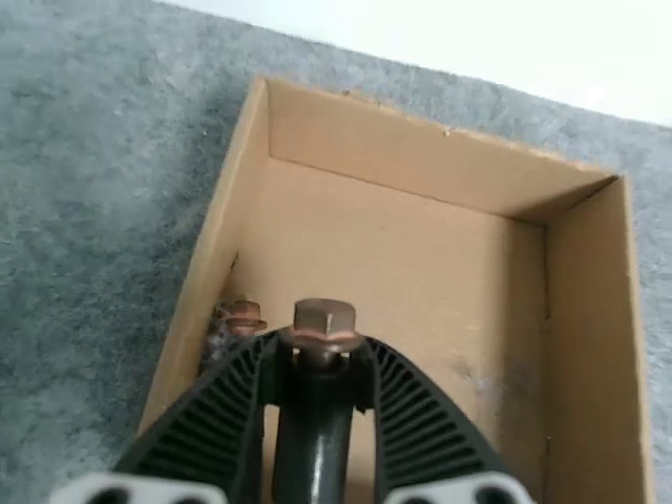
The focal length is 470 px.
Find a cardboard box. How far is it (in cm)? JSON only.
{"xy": [479, 251], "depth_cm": 22.1}
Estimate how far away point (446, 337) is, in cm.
20.2
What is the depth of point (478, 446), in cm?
8.6
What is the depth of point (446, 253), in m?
0.217
